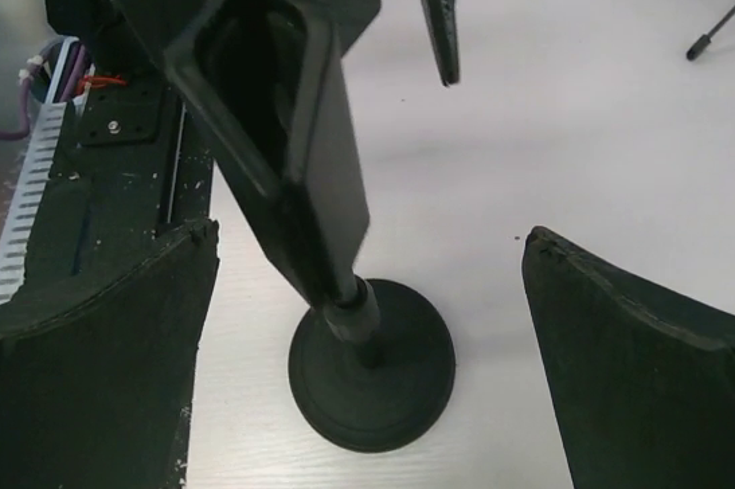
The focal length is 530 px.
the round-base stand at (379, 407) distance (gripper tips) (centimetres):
21.5
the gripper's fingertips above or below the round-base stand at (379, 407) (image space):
above
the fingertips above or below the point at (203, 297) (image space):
above
